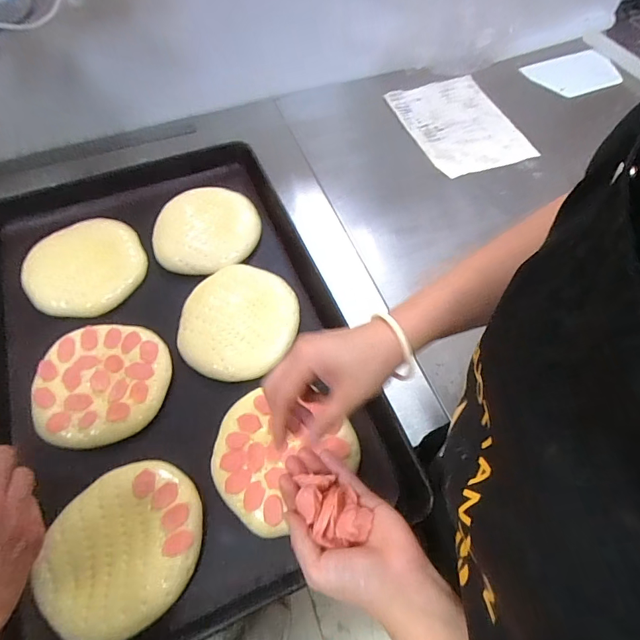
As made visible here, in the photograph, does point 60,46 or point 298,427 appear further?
point 60,46

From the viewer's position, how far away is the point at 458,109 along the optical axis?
797mm

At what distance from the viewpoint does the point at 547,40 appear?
0.882 meters

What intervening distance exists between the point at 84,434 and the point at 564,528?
46.5cm

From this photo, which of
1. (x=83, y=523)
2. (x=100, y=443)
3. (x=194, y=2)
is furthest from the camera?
(x=194, y=2)

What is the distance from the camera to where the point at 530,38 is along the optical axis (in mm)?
862

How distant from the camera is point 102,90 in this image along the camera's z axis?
0.744 metres

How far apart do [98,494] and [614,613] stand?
44.0cm

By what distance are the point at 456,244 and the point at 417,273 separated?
0.081m

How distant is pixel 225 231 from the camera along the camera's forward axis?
0.596 m

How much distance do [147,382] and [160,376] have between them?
0.016m

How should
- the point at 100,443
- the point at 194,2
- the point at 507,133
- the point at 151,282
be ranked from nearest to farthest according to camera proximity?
the point at 100,443, the point at 151,282, the point at 194,2, the point at 507,133

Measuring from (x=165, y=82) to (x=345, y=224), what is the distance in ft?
1.641

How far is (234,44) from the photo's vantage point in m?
0.821

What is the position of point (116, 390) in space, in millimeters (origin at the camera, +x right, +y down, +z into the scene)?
(-228, 80, 476)

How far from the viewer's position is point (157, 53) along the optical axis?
0.753m

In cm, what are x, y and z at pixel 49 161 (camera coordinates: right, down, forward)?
(-45.3, -26.6, 71.7)

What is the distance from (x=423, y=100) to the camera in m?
0.827

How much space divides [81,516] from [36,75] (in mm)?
633

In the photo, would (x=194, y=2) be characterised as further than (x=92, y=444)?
Yes

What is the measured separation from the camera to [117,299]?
0.558 metres

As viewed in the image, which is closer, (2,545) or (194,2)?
(2,545)

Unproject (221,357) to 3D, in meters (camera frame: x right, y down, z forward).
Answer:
(-0.116, 0.045, 0.497)
